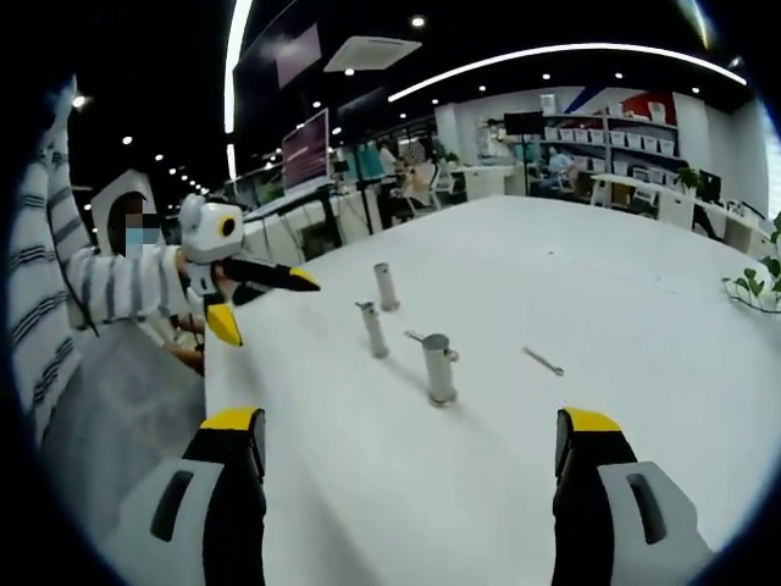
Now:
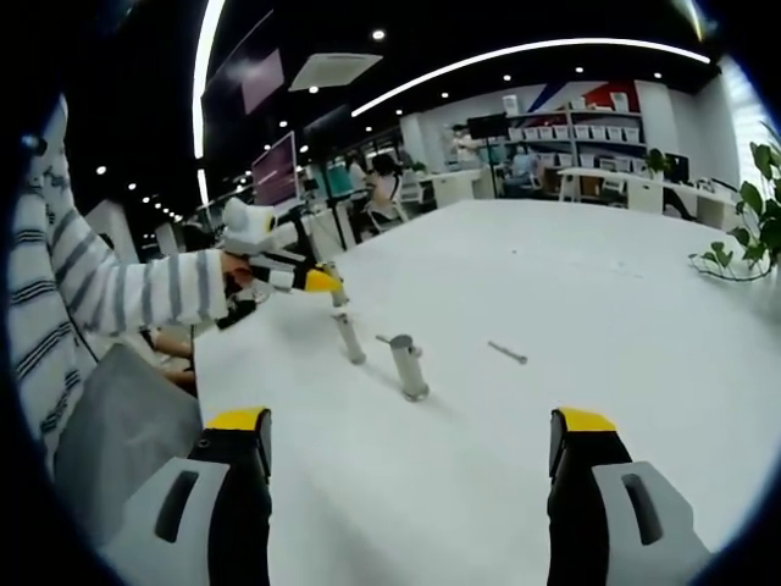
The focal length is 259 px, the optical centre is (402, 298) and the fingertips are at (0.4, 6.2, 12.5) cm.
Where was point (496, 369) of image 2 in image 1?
[531, 380]
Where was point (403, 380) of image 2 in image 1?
[431, 383]
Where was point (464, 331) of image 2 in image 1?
[499, 333]
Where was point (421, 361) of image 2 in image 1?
[454, 366]
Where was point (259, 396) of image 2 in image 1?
[271, 383]
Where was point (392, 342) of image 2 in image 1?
[424, 341]
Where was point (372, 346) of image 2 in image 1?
[399, 341]
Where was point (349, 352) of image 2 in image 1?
[372, 344]
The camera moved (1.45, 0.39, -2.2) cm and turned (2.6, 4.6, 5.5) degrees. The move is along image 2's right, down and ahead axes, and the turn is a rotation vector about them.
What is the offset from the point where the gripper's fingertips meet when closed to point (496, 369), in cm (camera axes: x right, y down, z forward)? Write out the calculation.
Match in image 1: (531, 380)
Lens distortion: too large to triangulate
Depth: about 23.6 cm
Right of the camera: about 9.2 cm
Down from the camera: about 7.0 cm
From the fingertips = (right, down, depth) - fingertips = (9.2, 7.0, 23.6) - (0.4, 6.2, 12.5) = (8.8, 0.8, 11.1) cm
Would closing now pinch that exact spot? no
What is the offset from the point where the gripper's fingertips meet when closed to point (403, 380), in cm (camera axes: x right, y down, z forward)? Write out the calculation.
Match in image 1: (431, 383)
Lens distortion: too large to triangulate
Depth: about 22.0 cm
Right of the camera: about 0.0 cm
Down from the camera: about 7.2 cm
From the fingertips = (right, down, depth) - fingertips = (0.0, 7.2, 22.0) - (0.4, 6.2, 12.5) = (-0.4, 1.0, 9.5) cm
Would closing now pinch that exact spot? no
